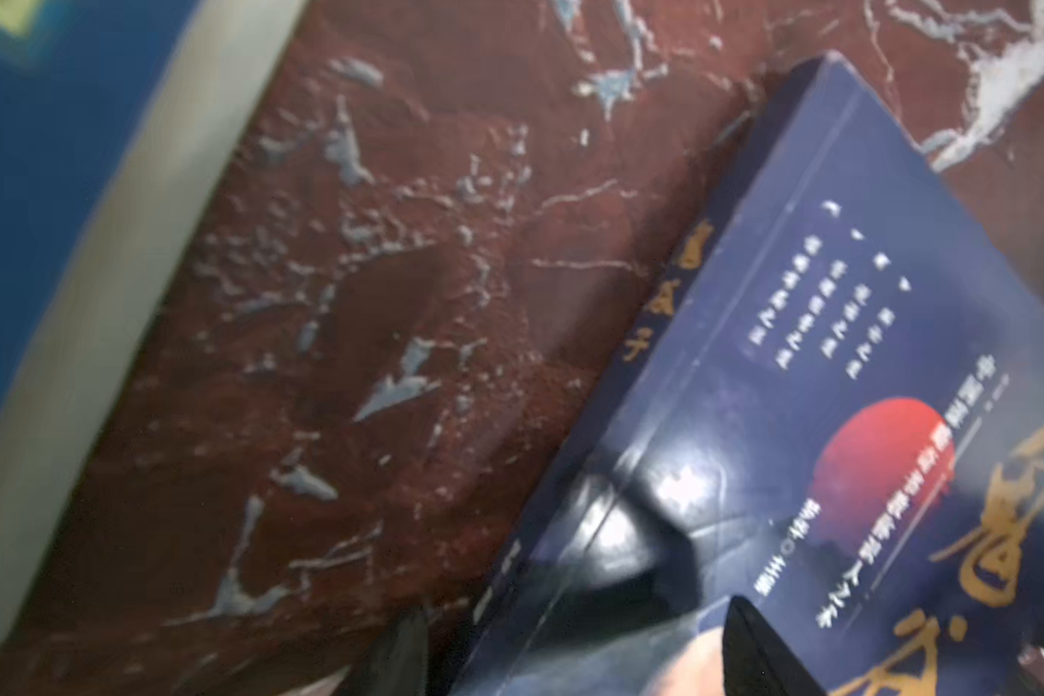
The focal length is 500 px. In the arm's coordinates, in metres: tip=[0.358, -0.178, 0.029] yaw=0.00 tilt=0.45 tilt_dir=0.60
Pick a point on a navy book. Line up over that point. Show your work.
Navy book: pixel (867, 453)
Spot straight below the gripper: (576, 618)
Error right in the image ≈ 0.064 m
Error up in the image ≈ 0.023 m
Image right, in the arm's axes = (cos(yaw), sin(yaw)) = (cos(0.00), sin(0.00)) = (1.000, 0.000)
Image up, in the arm's axes = (-sin(yaw), cos(yaw)) = (0.000, 1.000)
Move = error right × image right + error up × image up = 0.064 × (1.000, 0.000) + 0.023 × (0.000, 1.000) = (0.064, 0.023) m
Target = tip + move = (0.358, -0.178) + (0.064, 0.023) = (0.422, -0.155) m
Length of the move = √(0.064² + 0.023²) = 0.068 m
Lined up before the move (within 0.02 m)? 0.068 ≥ 0.02, so no
